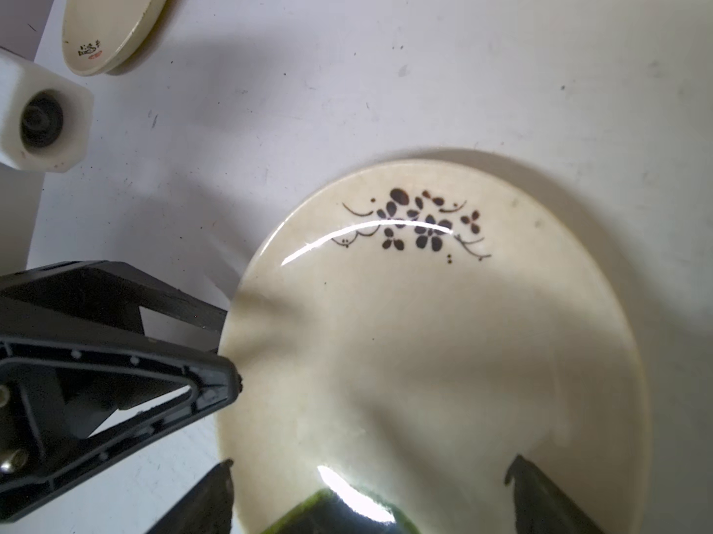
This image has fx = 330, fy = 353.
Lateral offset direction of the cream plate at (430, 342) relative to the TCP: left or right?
right
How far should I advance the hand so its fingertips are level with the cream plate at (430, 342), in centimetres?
3.6
